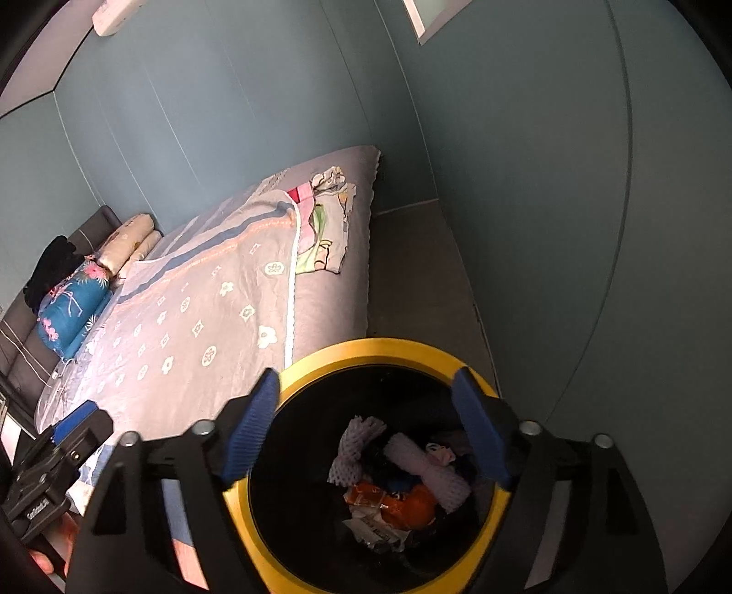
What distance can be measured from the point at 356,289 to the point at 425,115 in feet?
3.101

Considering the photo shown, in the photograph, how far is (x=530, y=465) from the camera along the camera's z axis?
0.182ft

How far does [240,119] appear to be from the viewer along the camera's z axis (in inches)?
51.64

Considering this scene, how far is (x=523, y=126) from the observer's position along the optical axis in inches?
8.91

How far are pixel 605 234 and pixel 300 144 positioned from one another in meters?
1.650

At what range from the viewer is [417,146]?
1423 mm

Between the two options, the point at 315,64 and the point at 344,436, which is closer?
the point at 344,436

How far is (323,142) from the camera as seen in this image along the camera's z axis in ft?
4.705

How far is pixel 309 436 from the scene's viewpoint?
314 mm

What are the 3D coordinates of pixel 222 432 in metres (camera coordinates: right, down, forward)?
(-0.043, 0.040, 0.068)

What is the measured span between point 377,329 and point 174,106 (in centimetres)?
188.3

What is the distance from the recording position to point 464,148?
1.840 feet

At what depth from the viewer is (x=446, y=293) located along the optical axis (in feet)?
3.468

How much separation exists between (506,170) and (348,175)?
829 mm

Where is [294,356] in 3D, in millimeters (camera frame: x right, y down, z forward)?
(-114, 93, 421)

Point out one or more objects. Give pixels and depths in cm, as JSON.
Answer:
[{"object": "blue-grey wall", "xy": [572, 206], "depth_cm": 18.7}]

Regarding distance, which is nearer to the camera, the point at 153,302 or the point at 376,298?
the point at 153,302

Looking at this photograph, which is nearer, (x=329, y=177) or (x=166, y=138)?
(x=329, y=177)
